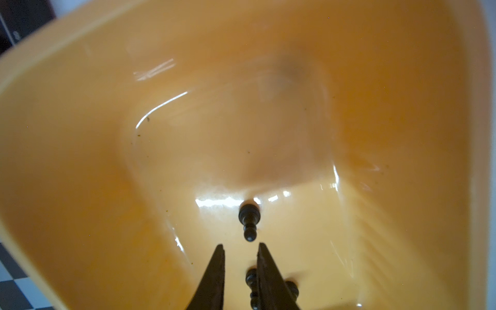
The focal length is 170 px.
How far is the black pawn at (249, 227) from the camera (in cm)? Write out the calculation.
Physical size: about 2.4 cm
Edges: (249, 204), (249, 241)
Apparent size = 241 - 204 = 37 px
Depth = focal length * physical size / apparent size = 170 * 2.4 / 37 = 11.0 cm
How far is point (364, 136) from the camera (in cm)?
8.9
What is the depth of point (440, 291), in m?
0.075
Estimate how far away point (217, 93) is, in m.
0.107
